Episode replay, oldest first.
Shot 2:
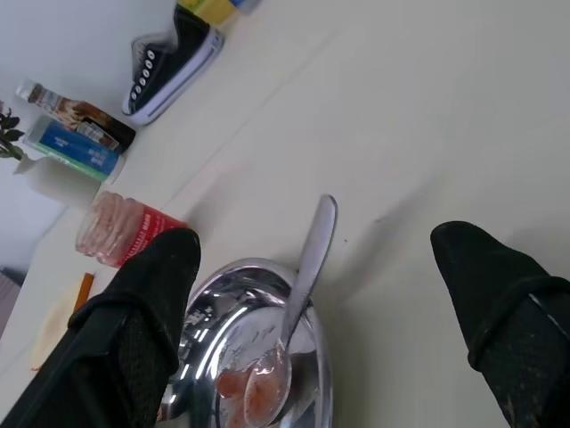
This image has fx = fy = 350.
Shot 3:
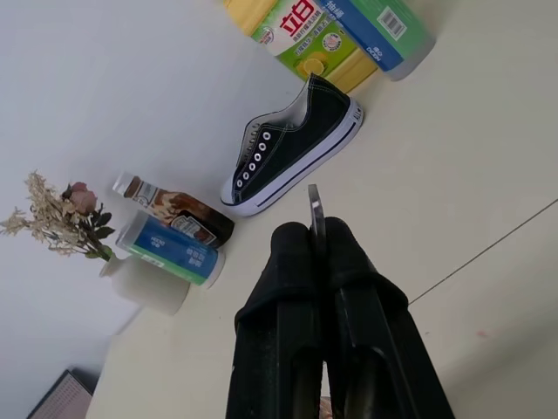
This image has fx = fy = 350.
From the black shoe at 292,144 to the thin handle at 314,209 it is 360 millimetres.
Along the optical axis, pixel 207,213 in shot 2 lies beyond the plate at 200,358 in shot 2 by 98 millimetres.
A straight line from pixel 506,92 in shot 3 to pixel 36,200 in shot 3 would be 587 millimetres long.
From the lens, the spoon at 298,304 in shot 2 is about 157 millimetres away.
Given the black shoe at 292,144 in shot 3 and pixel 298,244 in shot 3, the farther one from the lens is the black shoe at 292,144 in shot 3.
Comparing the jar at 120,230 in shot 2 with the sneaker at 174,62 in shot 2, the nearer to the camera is the jar.
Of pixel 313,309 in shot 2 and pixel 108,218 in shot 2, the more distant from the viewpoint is pixel 108,218 in shot 2.
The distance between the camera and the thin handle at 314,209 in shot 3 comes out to 86 millimetres.
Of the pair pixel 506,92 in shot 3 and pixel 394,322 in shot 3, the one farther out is pixel 506,92 in shot 3.
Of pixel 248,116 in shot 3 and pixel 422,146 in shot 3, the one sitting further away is pixel 248,116 in shot 3.
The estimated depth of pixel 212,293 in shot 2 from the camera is 226 millimetres.
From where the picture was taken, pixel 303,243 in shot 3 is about 81 millimetres away.
